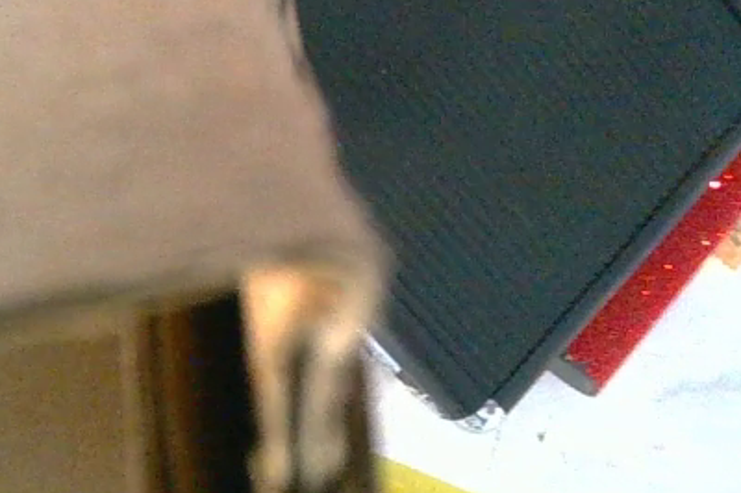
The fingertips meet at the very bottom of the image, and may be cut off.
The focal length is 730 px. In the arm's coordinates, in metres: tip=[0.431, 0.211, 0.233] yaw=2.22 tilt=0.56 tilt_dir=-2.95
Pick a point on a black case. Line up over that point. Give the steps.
Black case: pixel (540, 58)
Going straight down, the gripper lands at: (183, 332)
Offset right in the picture ~ 0.130 m
Offset up in the picture ~ 0.096 m
Picture right, in the arm's axes = (cos(yaw), sin(yaw)) = (cos(2.22), sin(2.22)) = (-0.605, 0.797)
Picture up, in the arm's axes = (-sin(yaw), cos(yaw)) = (-0.797, -0.605)
Move = offset right * picture right + offset up * picture up = 0.130 * (-0.605, 0.797) + 0.096 * (-0.797, -0.605) = (-0.155, 0.046) m
New position = tip + move = (0.431, 0.211) + (-0.155, 0.046) = (0.276, 0.257) m
Length of the move = sqrt((-0.155)**2 + 0.046**2) = 0.162 m
Lined up already (within 0.02 m)? 0.162 >= 0.02, so no
